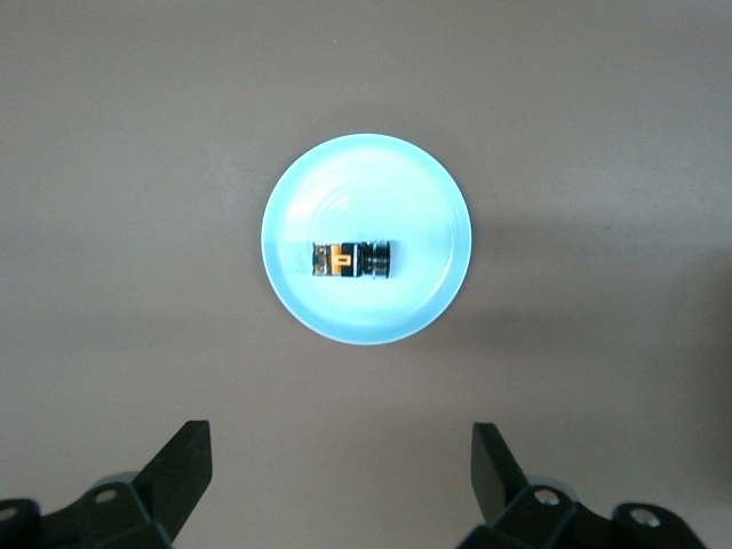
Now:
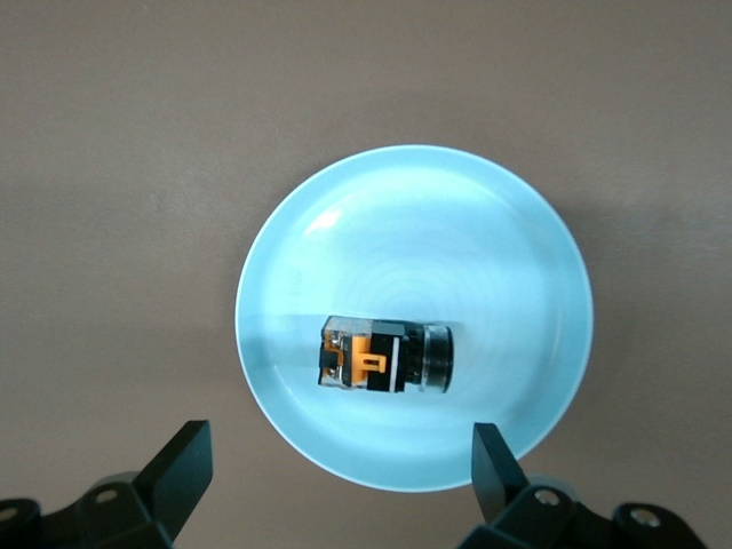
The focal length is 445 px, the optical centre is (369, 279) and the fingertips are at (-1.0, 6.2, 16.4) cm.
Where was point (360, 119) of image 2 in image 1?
[330, 121]
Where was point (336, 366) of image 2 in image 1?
[322, 264]
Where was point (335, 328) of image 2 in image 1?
[321, 244]
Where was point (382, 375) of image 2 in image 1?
[348, 267]
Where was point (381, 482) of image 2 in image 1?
[354, 336]
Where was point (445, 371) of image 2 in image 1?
[385, 264]
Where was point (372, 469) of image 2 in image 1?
[348, 330]
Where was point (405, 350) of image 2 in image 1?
[361, 251]
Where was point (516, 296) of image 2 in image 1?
[429, 224]
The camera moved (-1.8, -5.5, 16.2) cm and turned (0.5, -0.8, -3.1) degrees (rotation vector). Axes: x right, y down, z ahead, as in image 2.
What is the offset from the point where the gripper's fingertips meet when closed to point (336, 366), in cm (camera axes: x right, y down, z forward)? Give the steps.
Match in image 1: (322, 264)
Lens distortion: small
Corrected for the turn = (322, 264) rotated by (-0.5, 0.8, 3.1) degrees = (329, 266)
Disparity in y = 266 − 366 = -100 px
Pixels from centre = 266 − 279 = -13 px
Depth = (focal length × move down − pixels from centre × move ahead) ÷ disparity = (445 × (-5.5) − (-13) × 16.2) ÷ (-100) = (-2447.5 − (-210.6)) ÷ (-100) = -2236.9 ÷ (-100) = 22.4 cm
Right of the camera = (x − centre x) × depth ÷ focal length = (336 − 369) × 22.4 ÷ 445 = -1.7 cm
Down from the camera = (y − centre y) × depth ÷ focal length = (366 − 279) × 22.4 ÷ 445 = 4.4 cm
Offset = (right, down, depth) − fingertips = (-1.7, 4.4, 22.4) − (-1.0, 6.2, 16.4) = (-0.7, -1.8, 6.0) cm
Between the fingers? no
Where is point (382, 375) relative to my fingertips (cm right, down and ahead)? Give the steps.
Match in image 1: (348, 267)
Lens distortion: small
Corrected for the turn = (348, 267) rotated by (-0.5, 0.8, 3.1) degrees = (355, 270)
Disparity in y = 270 − 375 = -105 px
Pixels from centre = 270 − 279 = -9 px
Depth = (focal length × move down − pixels from centre × move ahead) ÷ disparity = (445 × (-5.5) − (-9) × 16.2) ÷ (-105) = (-2447.5 − (-145.8)) ÷ (-105) = -2301.7 ÷ (-105) = 21.9 cm
Right of the camera = (x − centre x) × depth ÷ focal length = (382 − 369) × 21.9 ÷ 445 = 0.6 cm
Down from the camera = (y − centre y) × depth ÷ focal length = (375 − 279) × 21.9 ÷ 445 = 4.7 cm
Offset = (right, down, depth) − fingertips = (0.6, 4.7, 21.9) − (-1.0, 6.2, 16.4) = (1.6, -1.5, 5.5) cm
Between the fingers? no
